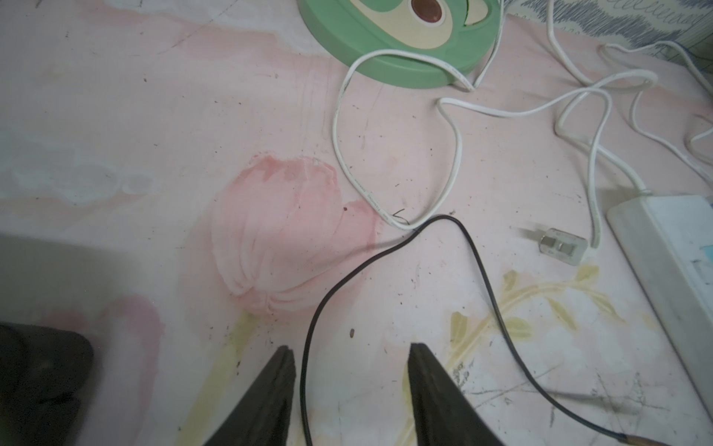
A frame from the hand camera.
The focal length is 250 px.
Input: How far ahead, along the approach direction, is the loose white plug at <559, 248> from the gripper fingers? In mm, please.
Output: Approx. 103 mm.
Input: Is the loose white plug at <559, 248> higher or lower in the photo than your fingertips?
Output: The loose white plug at <559, 248> is higher in the photo.
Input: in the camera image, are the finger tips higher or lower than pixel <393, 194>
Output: In the camera image, the finger tips appear lower than pixel <393, 194>.
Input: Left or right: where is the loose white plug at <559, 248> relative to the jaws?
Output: Pretty sure it's right.
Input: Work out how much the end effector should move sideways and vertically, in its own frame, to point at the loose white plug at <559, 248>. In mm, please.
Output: Shift 164 mm to the right and 21 mm down.
